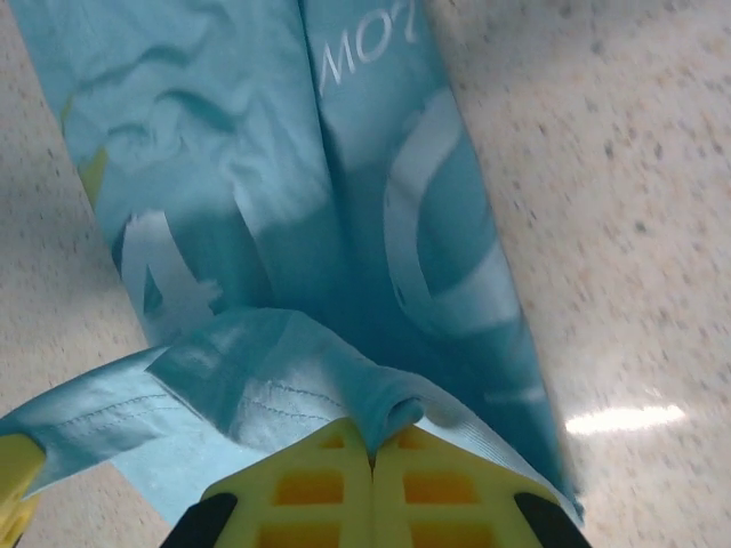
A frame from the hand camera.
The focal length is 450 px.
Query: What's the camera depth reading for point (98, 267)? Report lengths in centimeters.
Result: Approx. 27.3 cm
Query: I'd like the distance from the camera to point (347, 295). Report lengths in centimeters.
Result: Approx. 20.9 cm
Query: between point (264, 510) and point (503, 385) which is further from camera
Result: Point (503, 385)
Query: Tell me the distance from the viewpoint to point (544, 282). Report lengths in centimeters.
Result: Approx. 18.5 cm
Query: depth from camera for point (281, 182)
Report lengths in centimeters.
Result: Approx. 19.5 cm
